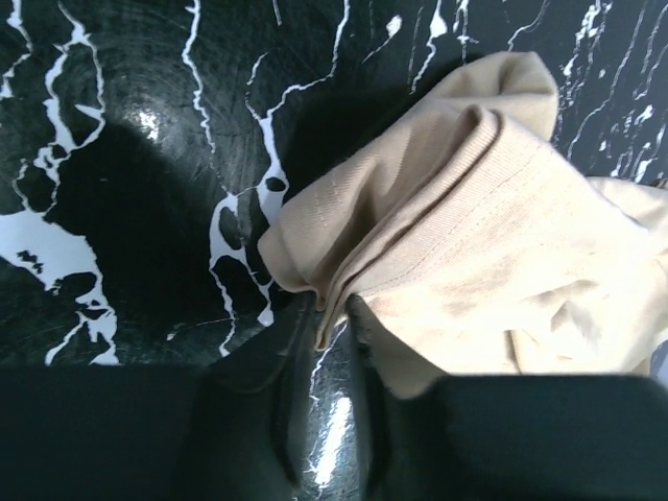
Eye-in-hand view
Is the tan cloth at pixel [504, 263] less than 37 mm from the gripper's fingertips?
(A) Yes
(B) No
B
